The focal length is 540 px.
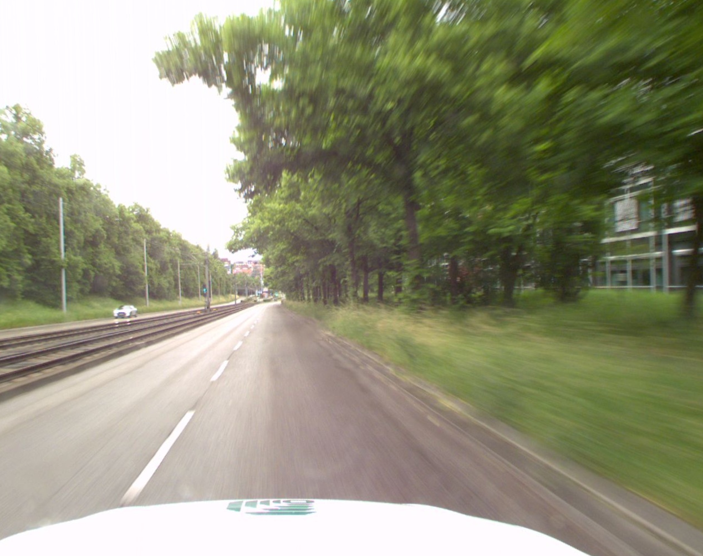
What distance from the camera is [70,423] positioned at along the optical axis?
20.4 feet

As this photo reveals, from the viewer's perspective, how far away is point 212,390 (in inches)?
336

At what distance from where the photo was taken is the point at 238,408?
23.7 feet

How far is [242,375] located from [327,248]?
66.7ft

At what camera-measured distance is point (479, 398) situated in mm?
6322

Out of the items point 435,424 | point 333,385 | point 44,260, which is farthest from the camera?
point 44,260

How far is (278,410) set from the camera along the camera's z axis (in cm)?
706

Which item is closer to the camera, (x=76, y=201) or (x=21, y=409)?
(x=21, y=409)

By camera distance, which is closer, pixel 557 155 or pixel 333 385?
pixel 333 385

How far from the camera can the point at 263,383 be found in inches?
368

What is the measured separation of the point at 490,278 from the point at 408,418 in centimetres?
2664

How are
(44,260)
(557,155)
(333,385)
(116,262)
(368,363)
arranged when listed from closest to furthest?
(333,385) < (368,363) < (557,155) < (44,260) < (116,262)

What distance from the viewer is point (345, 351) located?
1490cm

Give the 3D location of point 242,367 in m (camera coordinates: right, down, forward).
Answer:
(-2.51, 1.97, 11.78)

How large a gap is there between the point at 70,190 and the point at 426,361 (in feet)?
183

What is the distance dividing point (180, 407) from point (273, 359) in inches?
233

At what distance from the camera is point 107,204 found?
2710 inches

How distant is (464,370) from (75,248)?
182ft

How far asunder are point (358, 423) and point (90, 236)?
62.9 metres

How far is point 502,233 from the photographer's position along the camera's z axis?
21278 millimetres

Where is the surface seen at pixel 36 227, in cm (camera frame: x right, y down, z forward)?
(-2865, -458, 4496)

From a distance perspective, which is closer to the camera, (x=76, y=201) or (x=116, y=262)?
(x=76, y=201)

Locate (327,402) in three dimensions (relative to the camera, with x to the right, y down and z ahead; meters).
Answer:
(-0.41, 1.78, 7.80)
